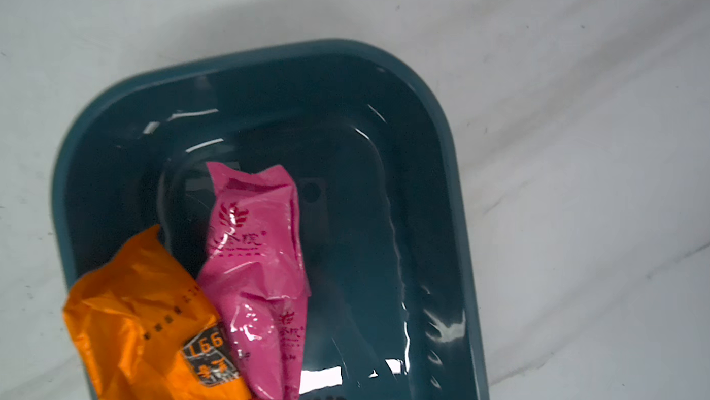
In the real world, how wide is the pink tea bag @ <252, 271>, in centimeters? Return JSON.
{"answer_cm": 4.7}

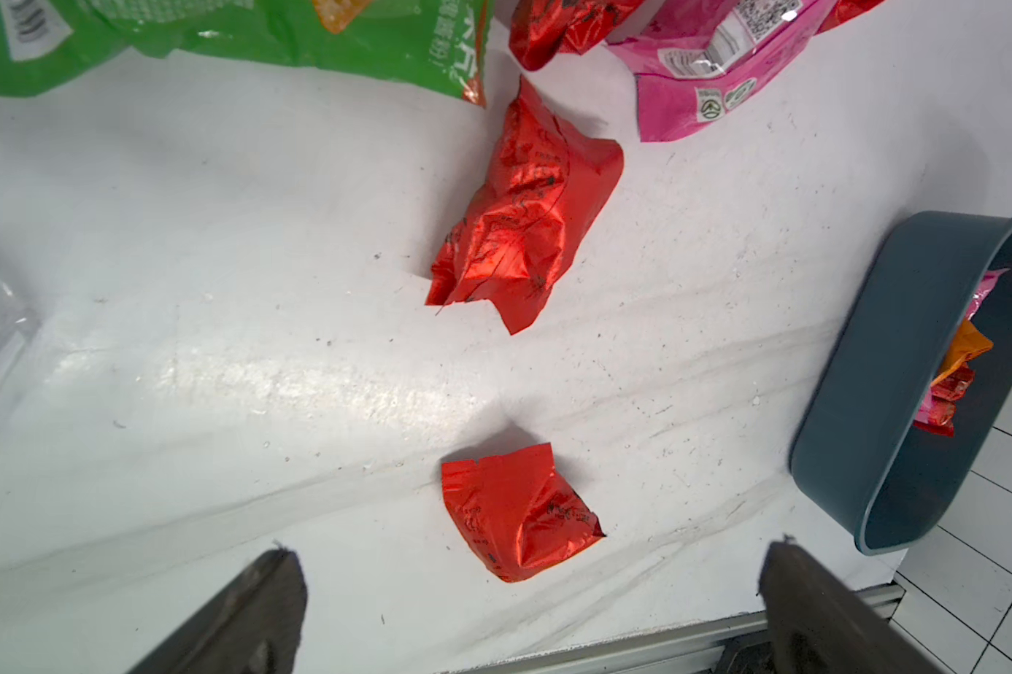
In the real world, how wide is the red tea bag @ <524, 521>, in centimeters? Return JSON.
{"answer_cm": 5.6}

